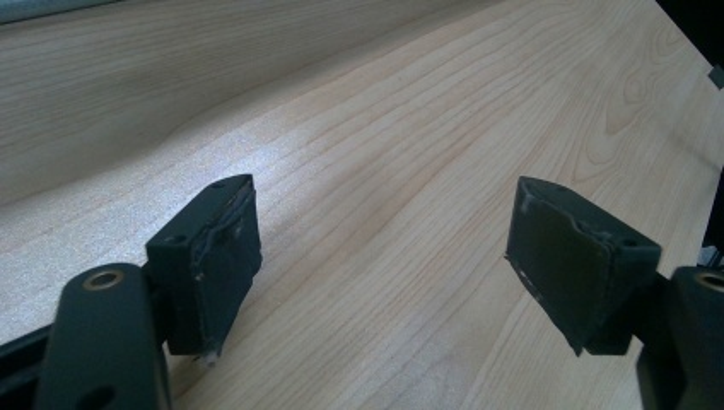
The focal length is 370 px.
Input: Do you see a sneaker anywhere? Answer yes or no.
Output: No.
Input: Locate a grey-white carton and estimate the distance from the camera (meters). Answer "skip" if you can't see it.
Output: skip
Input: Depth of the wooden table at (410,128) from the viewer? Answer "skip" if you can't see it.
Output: 0.179 m.
